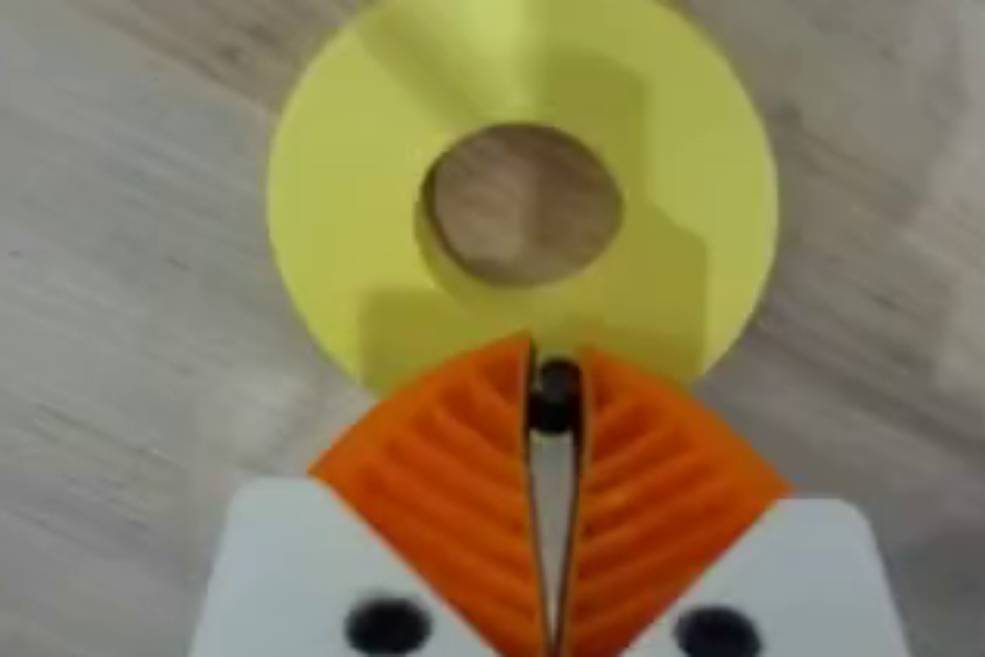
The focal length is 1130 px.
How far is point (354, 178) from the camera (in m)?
0.195
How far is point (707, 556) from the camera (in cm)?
15.6
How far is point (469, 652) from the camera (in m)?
0.135
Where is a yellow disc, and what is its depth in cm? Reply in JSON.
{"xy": [521, 41], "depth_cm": 18.3}
